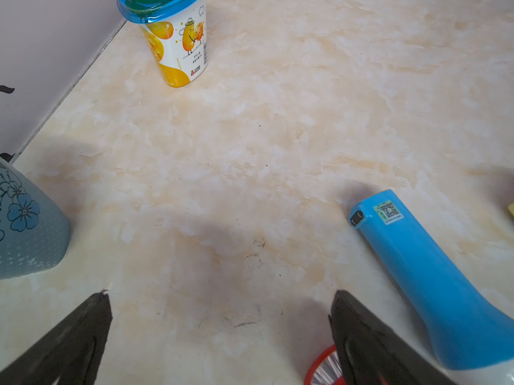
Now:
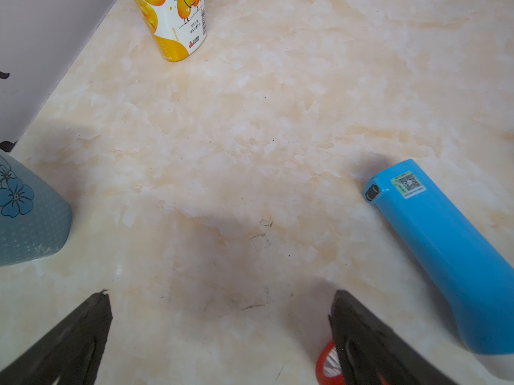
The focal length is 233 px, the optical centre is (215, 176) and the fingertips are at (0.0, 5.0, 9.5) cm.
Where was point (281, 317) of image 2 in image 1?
[272, 335]
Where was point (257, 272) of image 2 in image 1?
[250, 291]
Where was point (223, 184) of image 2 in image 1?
[219, 205]
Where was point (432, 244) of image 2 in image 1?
[409, 268]
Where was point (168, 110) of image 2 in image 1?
[169, 133]
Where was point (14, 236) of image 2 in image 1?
[18, 250]
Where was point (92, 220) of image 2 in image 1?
[91, 235]
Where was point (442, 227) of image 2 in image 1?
[418, 252]
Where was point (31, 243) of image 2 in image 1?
[33, 257]
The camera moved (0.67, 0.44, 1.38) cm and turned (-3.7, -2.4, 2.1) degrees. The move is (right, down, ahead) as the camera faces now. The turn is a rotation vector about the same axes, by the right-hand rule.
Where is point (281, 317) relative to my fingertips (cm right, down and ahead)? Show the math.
Same point in image 1: (272, 335)
Lens distortion: small
Without the rotation = (272, 335) rotated by (3.7, 2.4, -2.1) degrees = (285, 313)
Shift in x = 285 - 281 = 4 px, too small to triangulate
Depth by eye: about 16.3 cm
Right of the camera: about 4.6 cm
Down from the camera: about 9.3 cm
From the fingertips = (right, down, depth) - fingertips = (4.6, 9.3, 16.3) - (0.0, 5.0, 9.5) = (4.6, 4.3, 6.8) cm
Between the fingers? no
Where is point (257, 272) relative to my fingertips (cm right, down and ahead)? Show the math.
Same point in image 1: (250, 291)
Lens distortion: small
Without the rotation = (250, 291) rotated by (3.7, 2.4, -2.1) degrees = (263, 272)
Shift in x = 263 - 257 = 6 px, too small to triangulate
Depth by eye: about 17.6 cm
Right of the camera: about 3.2 cm
Down from the camera: about 6.8 cm
From the fingertips = (right, down, depth) - fingertips = (3.2, 6.8, 17.6) - (0.0, 5.0, 9.5) = (3.2, 1.8, 8.1) cm
Between the fingers? no
